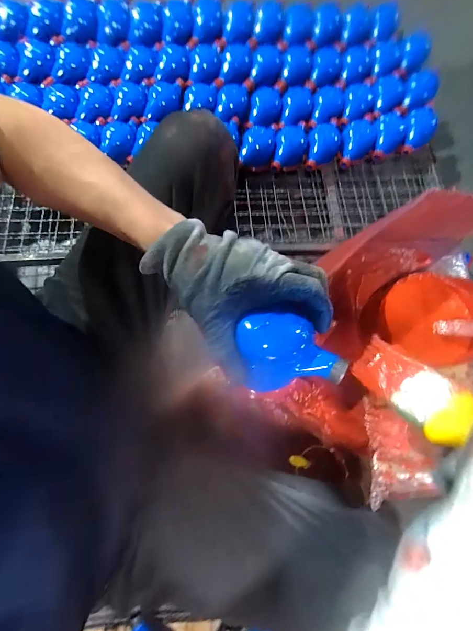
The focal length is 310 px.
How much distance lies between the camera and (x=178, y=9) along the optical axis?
2.665 ft

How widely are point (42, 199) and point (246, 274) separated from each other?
0.212 metres

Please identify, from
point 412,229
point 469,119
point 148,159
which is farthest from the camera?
point 469,119

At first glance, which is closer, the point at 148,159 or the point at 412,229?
the point at 148,159

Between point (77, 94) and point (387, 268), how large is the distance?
0.849 metres

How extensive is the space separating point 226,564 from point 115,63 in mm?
1090

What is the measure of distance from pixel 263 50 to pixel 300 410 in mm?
899

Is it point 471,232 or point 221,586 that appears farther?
point 471,232

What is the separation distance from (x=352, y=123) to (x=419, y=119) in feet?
0.519

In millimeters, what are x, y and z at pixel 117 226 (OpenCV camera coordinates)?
(-104, -78, 275)

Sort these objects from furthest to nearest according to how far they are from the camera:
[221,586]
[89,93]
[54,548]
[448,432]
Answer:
[89,93] → [221,586] → [54,548] → [448,432]

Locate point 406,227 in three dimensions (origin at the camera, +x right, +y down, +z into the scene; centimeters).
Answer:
(30.8, -16.0, 56.7)

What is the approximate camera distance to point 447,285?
1.704 feet

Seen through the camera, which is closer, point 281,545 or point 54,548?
point 54,548

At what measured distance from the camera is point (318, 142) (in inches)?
31.17

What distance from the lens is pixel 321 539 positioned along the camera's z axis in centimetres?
35.7

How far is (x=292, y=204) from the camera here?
0.801m

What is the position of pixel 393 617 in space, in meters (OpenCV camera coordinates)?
(0.082, 0.157, 0.165)

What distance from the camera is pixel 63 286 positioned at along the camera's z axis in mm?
412

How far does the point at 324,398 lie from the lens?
0.663m

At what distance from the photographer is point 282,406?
2.489 feet

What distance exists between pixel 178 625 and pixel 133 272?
0.620 meters

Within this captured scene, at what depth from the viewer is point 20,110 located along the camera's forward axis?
0.277 m
